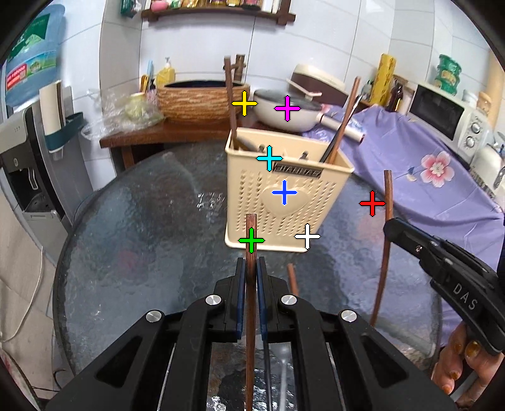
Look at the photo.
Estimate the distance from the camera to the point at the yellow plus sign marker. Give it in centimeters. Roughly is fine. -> 67cm
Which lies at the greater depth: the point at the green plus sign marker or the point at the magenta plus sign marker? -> the point at the magenta plus sign marker
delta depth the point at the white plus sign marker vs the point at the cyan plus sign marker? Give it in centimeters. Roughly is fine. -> 9cm
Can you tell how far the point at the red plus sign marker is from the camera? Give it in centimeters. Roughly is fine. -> 43cm
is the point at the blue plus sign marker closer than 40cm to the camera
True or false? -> true
